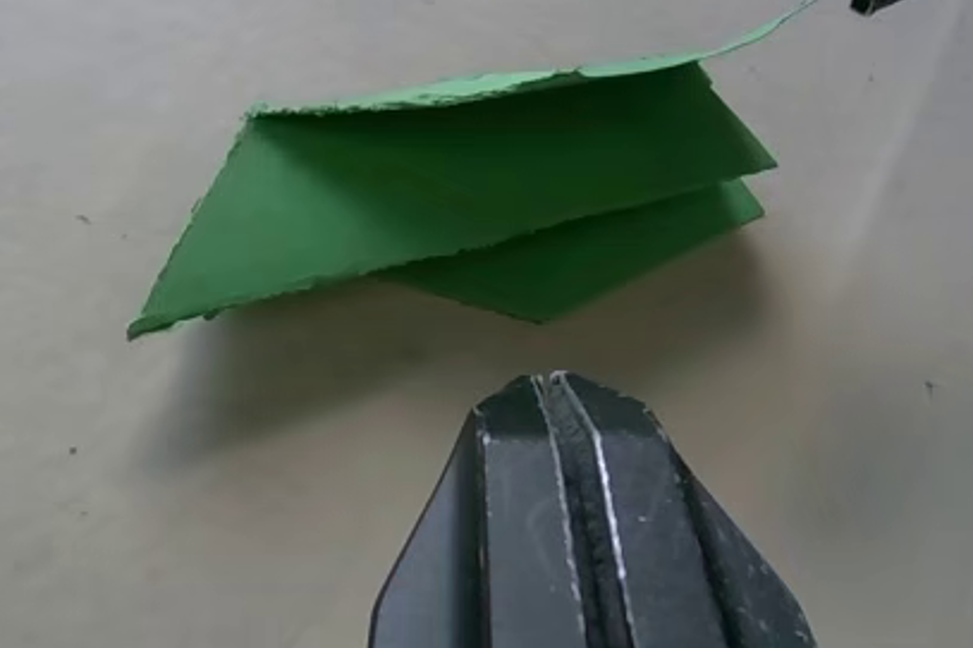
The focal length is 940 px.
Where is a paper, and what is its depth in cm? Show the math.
Position in the image: (517, 194)
Edge pixels: (452, 82), (495, 310)
Size in the image = sqrt((495 - 452)**2 + (310 - 82)**2) = 232 px
Real size ~ 4.3 cm
Depth = focal length * real size / size in the image = 940 * 4.3 / 232 = 17.4 cm
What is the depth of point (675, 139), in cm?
20.2
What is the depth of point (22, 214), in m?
0.158
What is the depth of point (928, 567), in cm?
17.3
